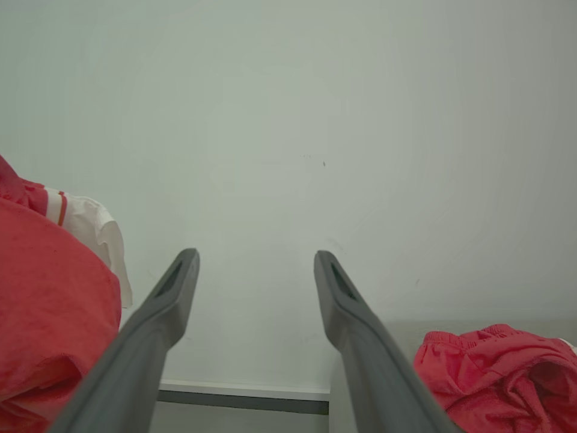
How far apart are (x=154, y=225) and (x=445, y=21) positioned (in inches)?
26.25

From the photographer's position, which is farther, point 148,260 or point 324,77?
point 148,260

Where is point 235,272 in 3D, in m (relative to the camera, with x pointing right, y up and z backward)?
(-0.122, -0.127, -0.638)

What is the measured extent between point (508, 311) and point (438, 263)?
0.595 feet

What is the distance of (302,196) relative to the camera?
59.5 centimetres

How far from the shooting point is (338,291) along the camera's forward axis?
8.9 cm

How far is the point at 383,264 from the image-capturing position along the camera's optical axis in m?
0.611

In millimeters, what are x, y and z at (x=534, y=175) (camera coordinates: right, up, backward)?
(437, 73, -553)

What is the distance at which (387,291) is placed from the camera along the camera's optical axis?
2.036ft

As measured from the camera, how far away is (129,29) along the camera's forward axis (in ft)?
1.815

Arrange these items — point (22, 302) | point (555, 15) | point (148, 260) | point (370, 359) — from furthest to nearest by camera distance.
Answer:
point (148, 260), point (555, 15), point (22, 302), point (370, 359)

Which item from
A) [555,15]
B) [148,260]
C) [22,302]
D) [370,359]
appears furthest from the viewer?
[148,260]

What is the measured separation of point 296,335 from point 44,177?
0.694 m

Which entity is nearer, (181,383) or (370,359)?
(370,359)

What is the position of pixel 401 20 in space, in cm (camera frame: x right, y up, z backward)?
(18.7, 32.7, -52.2)

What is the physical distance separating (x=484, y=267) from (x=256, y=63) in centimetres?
58.6

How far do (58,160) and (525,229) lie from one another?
97.9 cm

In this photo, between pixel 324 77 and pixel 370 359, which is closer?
pixel 370 359

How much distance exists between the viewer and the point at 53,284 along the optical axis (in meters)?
0.166

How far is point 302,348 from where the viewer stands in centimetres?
66.4

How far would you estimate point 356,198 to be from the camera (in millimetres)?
588

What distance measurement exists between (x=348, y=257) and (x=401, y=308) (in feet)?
0.527

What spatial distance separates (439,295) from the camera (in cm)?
61.4
